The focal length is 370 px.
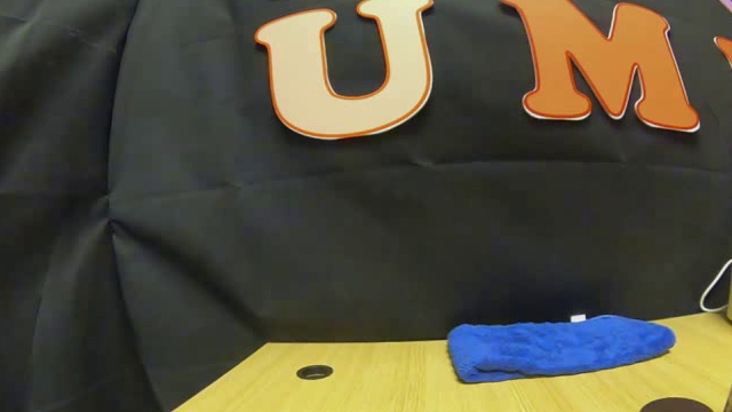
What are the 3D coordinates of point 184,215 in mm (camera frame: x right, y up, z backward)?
(-330, -8, -614)

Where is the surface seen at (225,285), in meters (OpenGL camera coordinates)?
(-0.261, -0.160, -0.629)

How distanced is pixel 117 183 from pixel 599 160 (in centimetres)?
85.9

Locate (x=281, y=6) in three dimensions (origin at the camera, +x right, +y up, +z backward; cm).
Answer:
(-15.4, 46.5, -61.8)

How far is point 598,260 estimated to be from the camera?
1.724ft

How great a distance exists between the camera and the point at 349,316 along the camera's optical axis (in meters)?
0.629

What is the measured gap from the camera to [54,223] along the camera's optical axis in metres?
0.442

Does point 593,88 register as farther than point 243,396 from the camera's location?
Yes

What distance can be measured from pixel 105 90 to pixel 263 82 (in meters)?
0.342

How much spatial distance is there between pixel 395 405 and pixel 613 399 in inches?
10.67

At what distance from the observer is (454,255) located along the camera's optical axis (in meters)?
0.589

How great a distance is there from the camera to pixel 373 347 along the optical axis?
1.973 feet

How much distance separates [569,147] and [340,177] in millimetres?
385

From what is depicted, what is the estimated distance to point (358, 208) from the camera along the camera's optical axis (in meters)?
0.609

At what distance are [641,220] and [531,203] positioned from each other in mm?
210

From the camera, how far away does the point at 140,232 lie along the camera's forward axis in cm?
60.1

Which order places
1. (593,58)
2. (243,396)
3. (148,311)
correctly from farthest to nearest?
(148,311) → (593,58) → (243,396)

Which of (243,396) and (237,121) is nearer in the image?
(243,396)

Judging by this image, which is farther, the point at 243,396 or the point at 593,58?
the point at 593,58

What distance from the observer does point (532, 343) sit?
0.476 m

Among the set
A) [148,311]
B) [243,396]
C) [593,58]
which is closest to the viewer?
[243,396]

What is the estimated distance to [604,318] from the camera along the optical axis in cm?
50.8

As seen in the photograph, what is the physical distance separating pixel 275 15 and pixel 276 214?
1.487 ft
